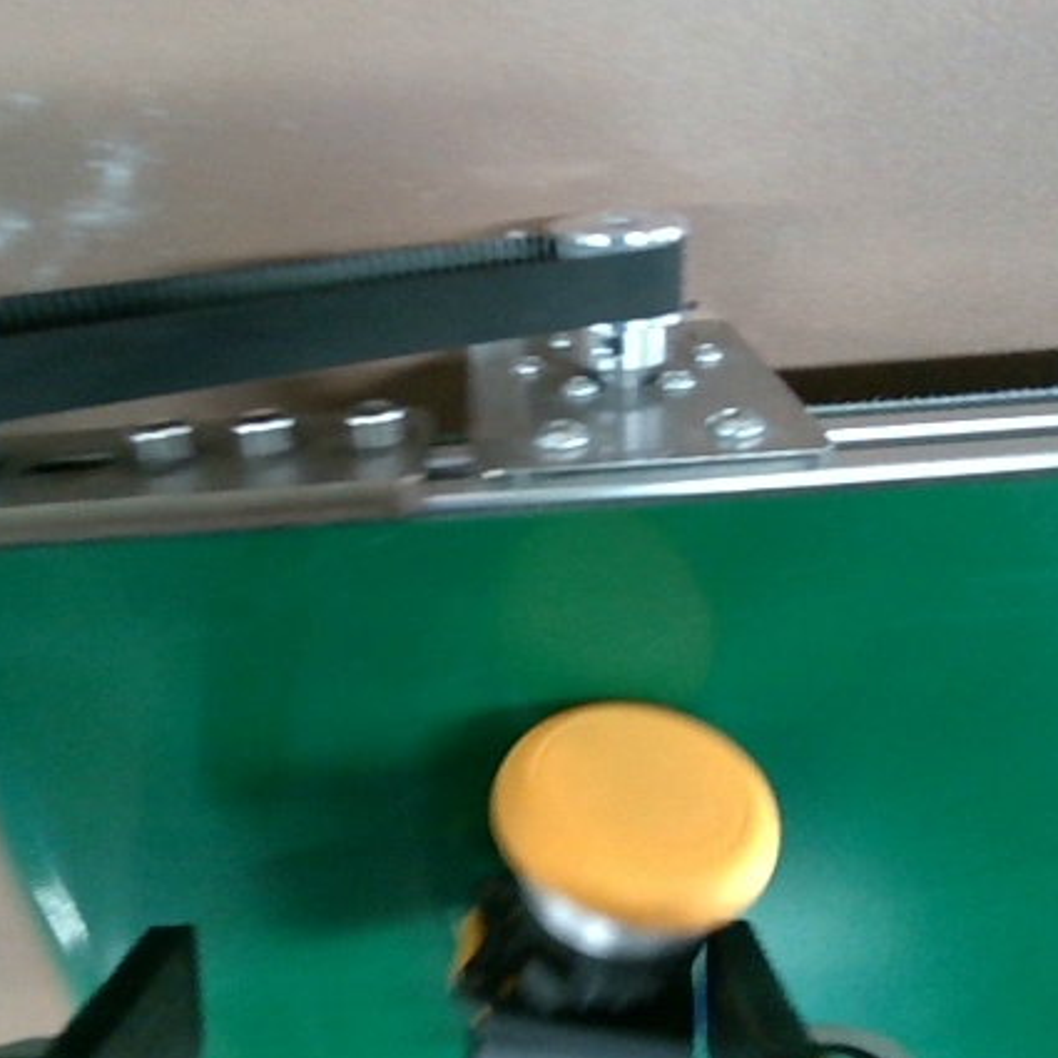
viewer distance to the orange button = 138 mm.
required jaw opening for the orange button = 41 mm.
